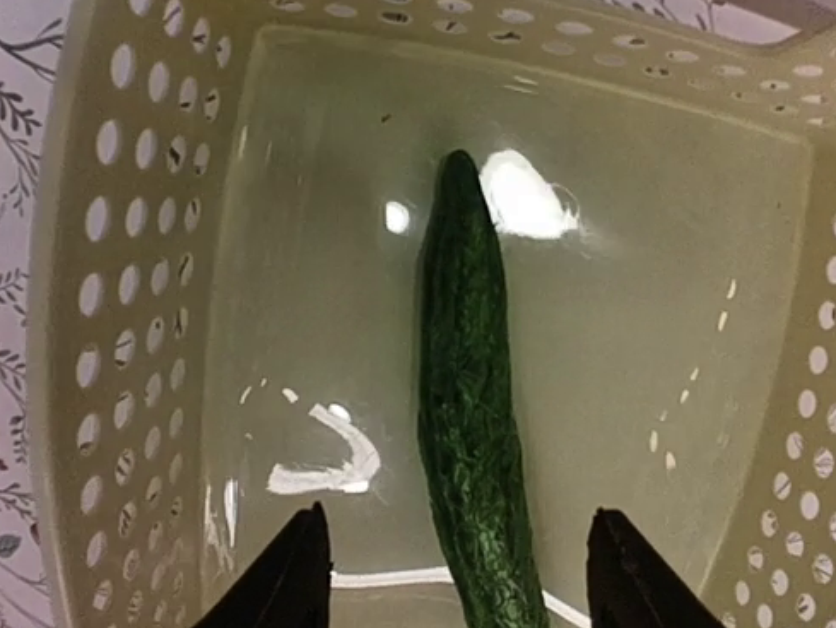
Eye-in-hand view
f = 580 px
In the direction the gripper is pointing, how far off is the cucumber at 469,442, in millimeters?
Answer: 49 mm
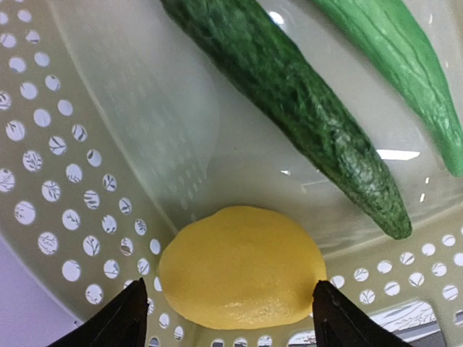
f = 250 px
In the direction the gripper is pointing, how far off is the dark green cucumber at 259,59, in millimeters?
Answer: 23 mm
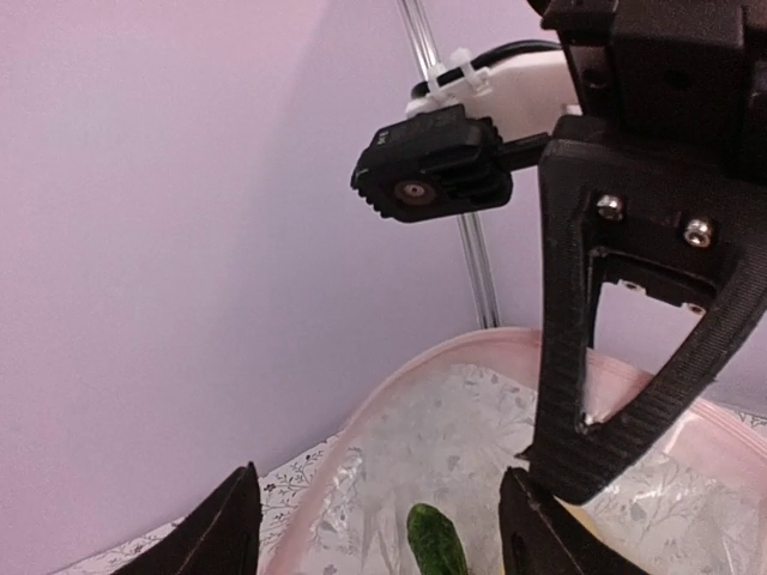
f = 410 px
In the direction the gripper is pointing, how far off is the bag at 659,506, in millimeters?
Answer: 128 mm
